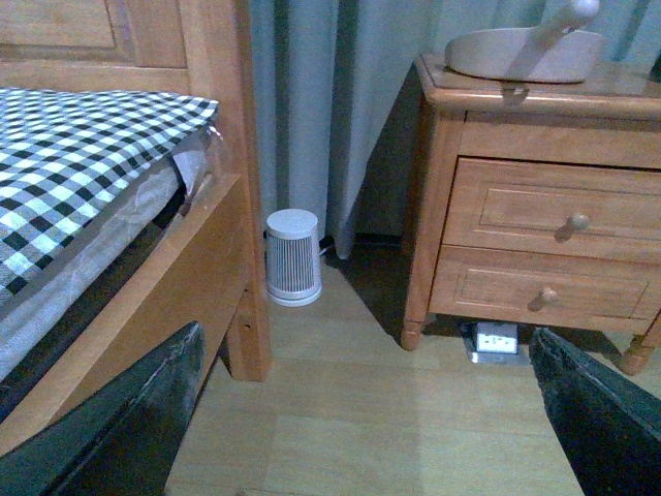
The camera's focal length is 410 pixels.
claw tip to the sheet near (x=72, y=145) distance ... 30.6 cm.
